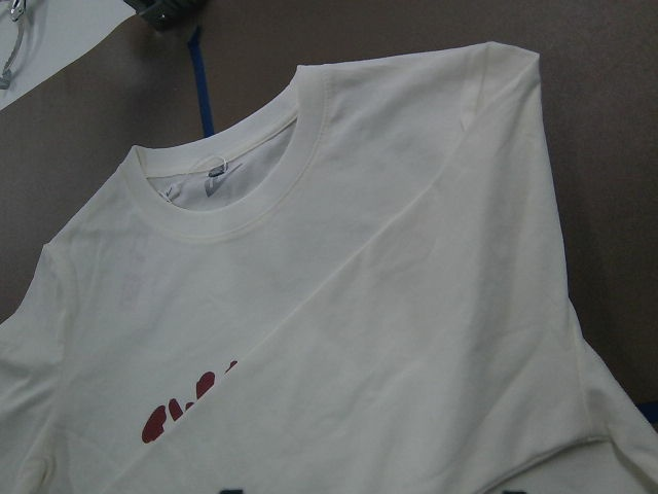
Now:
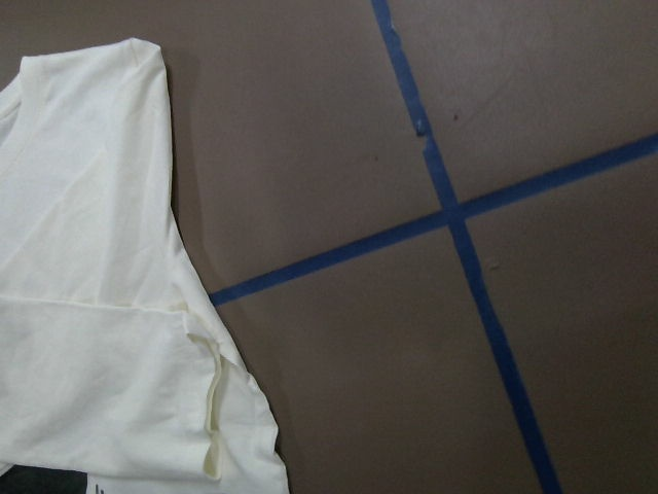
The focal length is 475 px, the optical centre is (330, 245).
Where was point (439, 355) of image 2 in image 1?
out of view
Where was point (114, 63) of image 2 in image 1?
[445, 74]
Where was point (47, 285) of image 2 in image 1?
[347, 363]
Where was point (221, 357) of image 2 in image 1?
out of view
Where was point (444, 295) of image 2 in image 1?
out of view
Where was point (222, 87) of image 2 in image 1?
[644, 112]
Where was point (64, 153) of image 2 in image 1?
[366, 190]
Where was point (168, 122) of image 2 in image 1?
[551, 157]
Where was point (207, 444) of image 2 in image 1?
out of view
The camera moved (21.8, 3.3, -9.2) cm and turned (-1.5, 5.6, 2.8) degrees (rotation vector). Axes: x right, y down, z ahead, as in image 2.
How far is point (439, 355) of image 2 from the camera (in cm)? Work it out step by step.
Same point in image 1: out of view, so can't triangulate
Depth by eye ≈ 27.7 cm
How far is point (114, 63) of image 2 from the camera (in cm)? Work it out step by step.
Same point in image 1: (445, 74)
Lens distortion: small
Without the rotation = (445, 74) rotated by (1.5, -5.6, -2.8) degrees = (389, 59)
Parallax in x = 389 - 114 = 275 px
Pixels from centre = 389 - 330 = 59 px
Depth = (focal length × move right - pixels from centre × move ahead) / parallax = (475 × 21.8 - 59 × (-9.2)) / 275 = (10355 - (-542.8)) / 275 = 10897.8 / 275 = 39.6 cm
